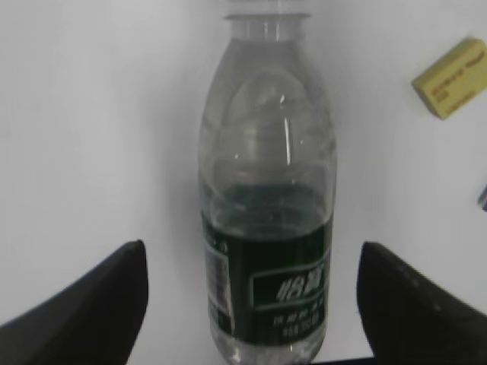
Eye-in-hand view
How far must the arm move sideways so the gripper is aligned with the yellow eraser seen at <455, 79>? In cm, please. Roughly is fine. Spell it out.
Answer:
Right by nine centimetres
The yellow eraser seen at <455, 79> relative to the end effector axis, up/down, as seen from the wrist camera? In cm, please. Roughly is fine. Spell it out.
Answer:
Up by five centimetres
Is the gripper's aim off the bottle seen at <268, 144> by no more than 2 centimetres? Return a boolean.
Answer:
False
Is the bottle seen at <268, 144> beyond where the jaws end up after a 1 centimetre advance along their pointing direction? Return a boolean.
Answer:
True
